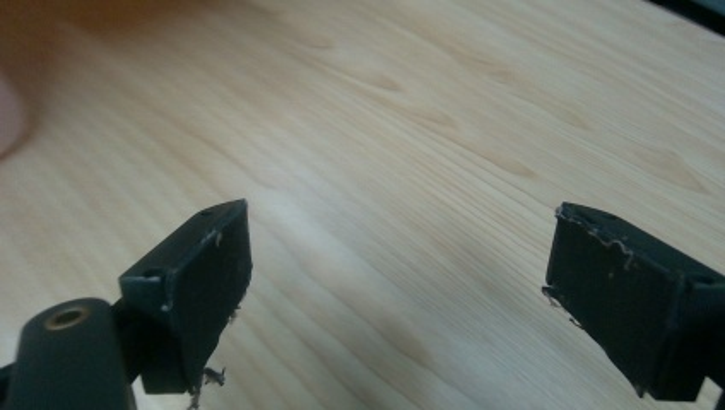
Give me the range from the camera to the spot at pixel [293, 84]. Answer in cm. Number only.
19.8
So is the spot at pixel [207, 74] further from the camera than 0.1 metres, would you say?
Yes.
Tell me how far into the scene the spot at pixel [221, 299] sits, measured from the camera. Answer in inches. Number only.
3.1
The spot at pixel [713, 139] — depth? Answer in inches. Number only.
8.9
